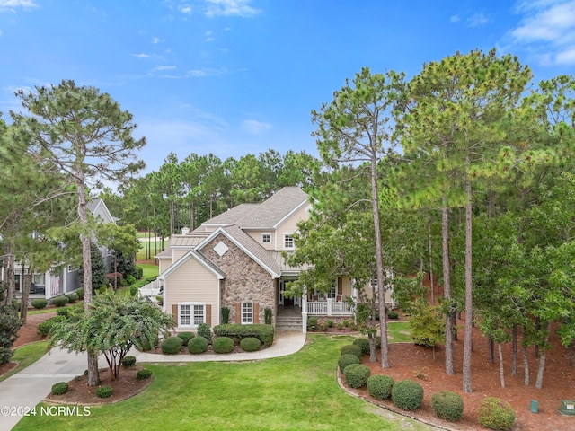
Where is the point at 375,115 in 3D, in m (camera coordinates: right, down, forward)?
(3.70, -4.23, 15.03)

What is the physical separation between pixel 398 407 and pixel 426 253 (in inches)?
278

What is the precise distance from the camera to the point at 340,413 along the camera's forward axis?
12.3 m

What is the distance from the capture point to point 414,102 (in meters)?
14.9

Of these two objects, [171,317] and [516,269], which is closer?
[516,269]

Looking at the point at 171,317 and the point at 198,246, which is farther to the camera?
the point at 198,246

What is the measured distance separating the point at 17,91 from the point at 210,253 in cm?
1276

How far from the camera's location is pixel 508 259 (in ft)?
40.3

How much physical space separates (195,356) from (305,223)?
9273 mm

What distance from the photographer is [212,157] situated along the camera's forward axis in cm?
6072

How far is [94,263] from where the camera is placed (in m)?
33.5

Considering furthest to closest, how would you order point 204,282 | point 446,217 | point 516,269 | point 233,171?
point 233,171
point 204,282
point 446,217
point 516,269

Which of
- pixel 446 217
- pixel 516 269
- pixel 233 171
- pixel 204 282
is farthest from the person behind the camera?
pixel 233 171

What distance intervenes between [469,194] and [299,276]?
836cm

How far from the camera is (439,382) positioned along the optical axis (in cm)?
1414

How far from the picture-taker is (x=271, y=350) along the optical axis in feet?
64.2

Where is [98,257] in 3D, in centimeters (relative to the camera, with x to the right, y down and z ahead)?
(-1803, 398, 3394)

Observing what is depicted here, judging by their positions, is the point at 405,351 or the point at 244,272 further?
the point at 244,272

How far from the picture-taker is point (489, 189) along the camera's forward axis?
1450cm

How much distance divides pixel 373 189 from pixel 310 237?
11.6ft

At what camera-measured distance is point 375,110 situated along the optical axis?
14914 mm

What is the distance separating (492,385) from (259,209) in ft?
74.2

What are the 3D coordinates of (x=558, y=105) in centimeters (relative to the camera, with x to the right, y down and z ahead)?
(1213, -493, 1595)
